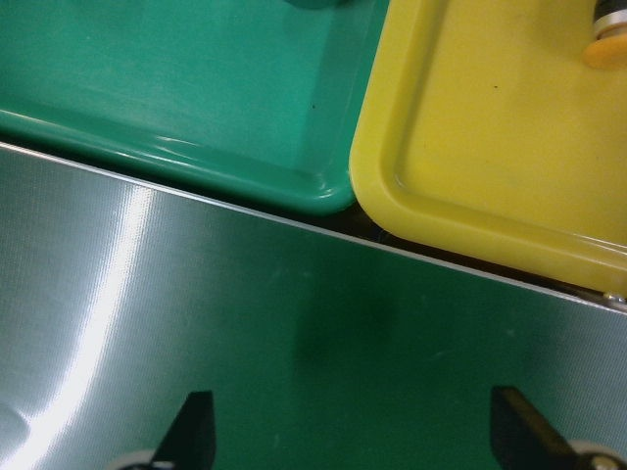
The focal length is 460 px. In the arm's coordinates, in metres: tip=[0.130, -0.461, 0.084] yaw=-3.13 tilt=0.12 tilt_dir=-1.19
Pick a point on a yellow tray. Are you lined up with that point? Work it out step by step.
Yellow tray: pixel (488, 156)
Going straight down, the gripper lands at: (347, 381)
Offset right in the image ≈ 0.076 m
Offset up in the image ≈ 0.096 m
Image right, in the arm's axes = (cos(yaw), sin(yaw)) = (cos(-3.13), sin(-3.13)) = (-1.000, -0.012)
Image up, in the arm's axes = (-sin(yaw), cos(yaw)) = (0.012, -1.000)
Move = offset right × image right + offset up × image up = 0.076 × (-1.000, -0.012) + 0.096 × (0.012, -1.000) = (-0.075, -0.097) m
Goal = tip + move = (0.130, -0.461) + (-0.075, -0.097) = (0.055, -0.558) m
Distance to move = √((-0.075)² + (-0.097)²) = 0.123 m
Lined up (within 0.02 m)? 0.123 ≥ 0.02, so no
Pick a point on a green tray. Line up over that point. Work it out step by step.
Green tray: pixel (229, 97)
Going straight down, the gripper lands at: (347, 381)
Offset right in the image ≈ -0.058 m
Offset up in the image ≈ 0.132 m
Image right, in the arm's axes = (cos(yaw), sin(yaw)) = (cos(-3.13), sin(-3.13)) = (-1.000, -0.012)
Image up, in the arm's axes = (-sin(yaw), cos(yaw)) = (0.012, -1.000)
Move = offset right × image right + offset up × image up = -0.058 × (-1.000, -0.012) + 0.132 × (0.012, -1.000) = (0.060, -0.131) m
Goal = tip + move = (0.130, -0.461) + (0.060, -0.131) = (0.190, -0.592) m
Distance to move = √(0.060² + (-0.131)²) = 0.144 m
Lined up to begin with (within 0.02 m)? 0.144 ≥ 0.02, so no
